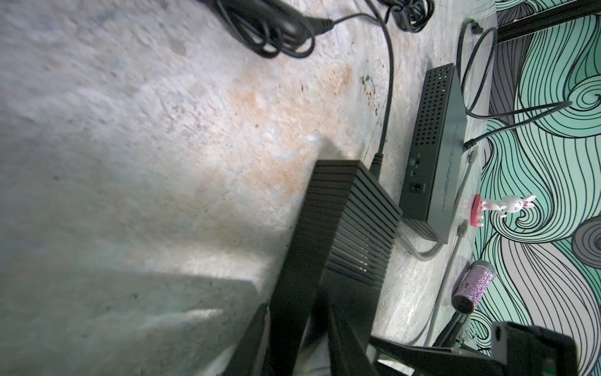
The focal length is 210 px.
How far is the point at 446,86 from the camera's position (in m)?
0.21

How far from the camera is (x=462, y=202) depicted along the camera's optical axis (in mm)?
424

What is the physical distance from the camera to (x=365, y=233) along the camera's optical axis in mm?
114

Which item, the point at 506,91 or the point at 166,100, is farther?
the point at 506,91

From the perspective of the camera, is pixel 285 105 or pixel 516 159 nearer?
pixel 285 105

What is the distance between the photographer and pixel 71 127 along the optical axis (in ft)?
0.18

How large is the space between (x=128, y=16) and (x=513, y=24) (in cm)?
94.4

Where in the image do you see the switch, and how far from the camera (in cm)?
(354,221), 10.6 cm

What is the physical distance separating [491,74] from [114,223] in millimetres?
850

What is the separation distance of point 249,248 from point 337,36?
4.86 inches

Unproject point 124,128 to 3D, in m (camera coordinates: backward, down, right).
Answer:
(-0.063, -0.018, -0.051)

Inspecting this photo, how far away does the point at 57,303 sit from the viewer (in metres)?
0.06

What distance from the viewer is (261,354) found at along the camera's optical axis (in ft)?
0.23

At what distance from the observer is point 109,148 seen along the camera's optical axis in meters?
0.06

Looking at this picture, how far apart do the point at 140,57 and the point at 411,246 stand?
0.863 ft

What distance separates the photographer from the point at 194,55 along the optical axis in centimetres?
7.4

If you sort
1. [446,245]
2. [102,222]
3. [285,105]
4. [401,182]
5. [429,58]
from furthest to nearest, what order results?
[446,245] → [429,58] → [401,182] → [285,105] → [102,222]

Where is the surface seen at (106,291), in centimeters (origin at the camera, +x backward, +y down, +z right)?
(-6.2, 2.7, -5.6)
